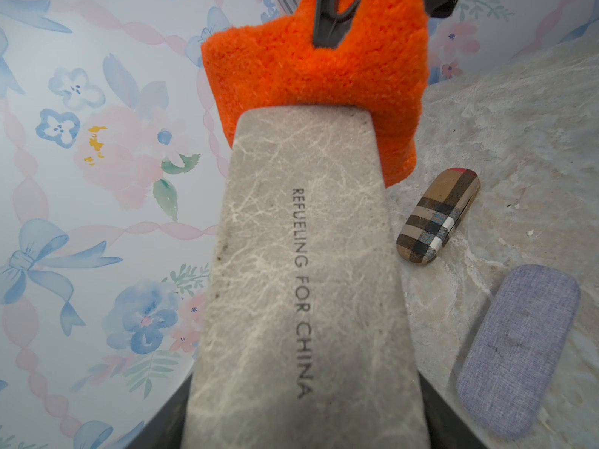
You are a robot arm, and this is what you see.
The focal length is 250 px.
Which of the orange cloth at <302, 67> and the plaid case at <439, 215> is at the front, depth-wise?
Of the plaid case at <439, 215> and the orange cloth at <302, 67>, the one nearer the lens is the orange cloth.
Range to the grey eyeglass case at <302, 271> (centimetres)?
Looking through the camera, the grey eyeglass case at <302, 271> is about 8.8 cm away.
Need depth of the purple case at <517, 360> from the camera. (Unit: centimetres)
In camera coordinates, the purple case at <517, 360> has a depth of 23.6 cm.
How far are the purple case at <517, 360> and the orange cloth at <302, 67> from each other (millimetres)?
The segment joining the purple case at <517, 360> and the orange cloth at <302, 67> has a length of 297 mm.
